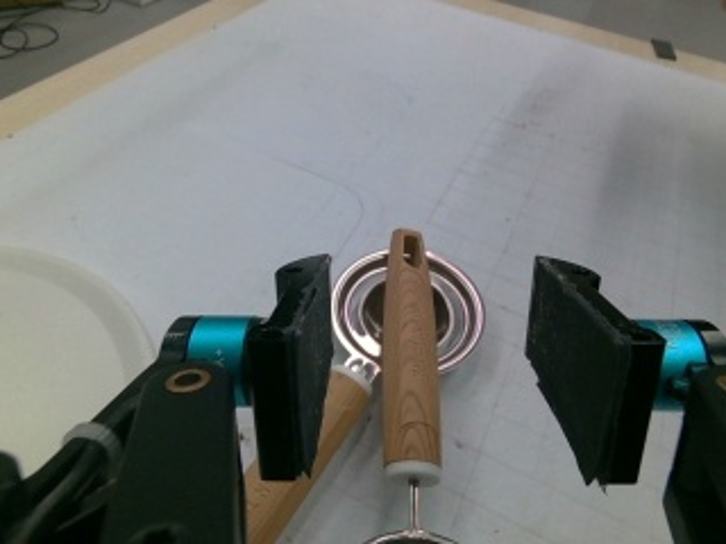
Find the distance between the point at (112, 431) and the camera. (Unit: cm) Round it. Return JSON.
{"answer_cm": 7}
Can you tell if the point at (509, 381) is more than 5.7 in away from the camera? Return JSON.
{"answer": true}
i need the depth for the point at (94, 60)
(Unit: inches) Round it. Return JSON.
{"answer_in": 16}
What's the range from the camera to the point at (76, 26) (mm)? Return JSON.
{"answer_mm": 1784}
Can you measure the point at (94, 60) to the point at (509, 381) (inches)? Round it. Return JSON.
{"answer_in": 16}
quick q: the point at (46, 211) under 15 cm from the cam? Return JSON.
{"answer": false}
